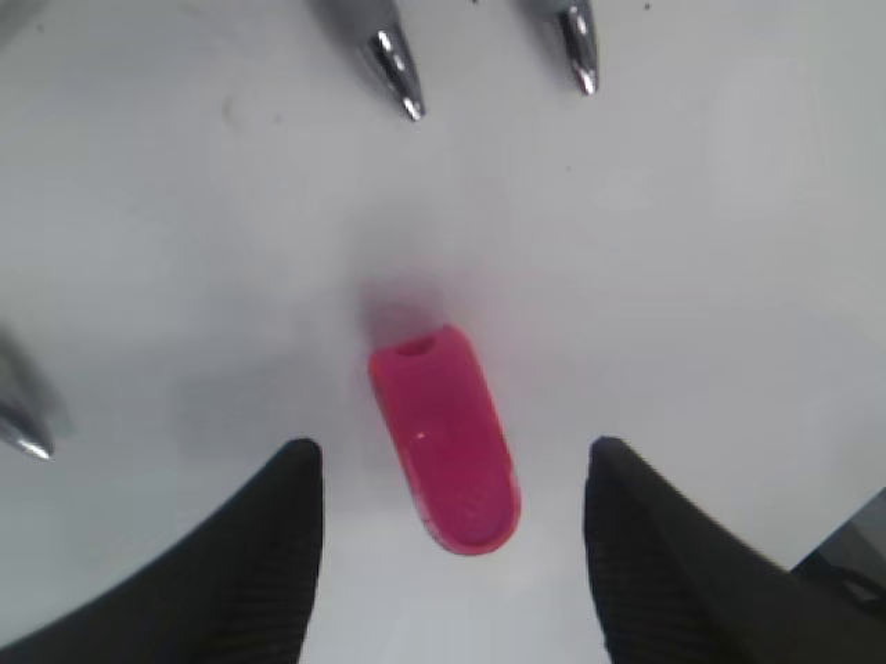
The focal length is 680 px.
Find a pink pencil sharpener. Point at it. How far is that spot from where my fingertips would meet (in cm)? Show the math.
Where the fingertips would meet: at (457, 488), depth ≈ 12.0 cm
Pink pencil sharpener: at (446, 436), depth ≈ 11.6 cm
Forward = object depth − fingertip depth = 11.6 − 12.0 = -0.4 cm
Right of the fingertips ≈ -0.2 cm
Down from the fingertips ≈ -1.0 cm
Total distance = √(forward² + right² + down²) = √((-0.4)² + (-0.2)² + (-1.0)²) = 1.1 cm
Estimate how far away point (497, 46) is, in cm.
12.9
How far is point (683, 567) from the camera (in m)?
0.079
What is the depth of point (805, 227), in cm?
15.7
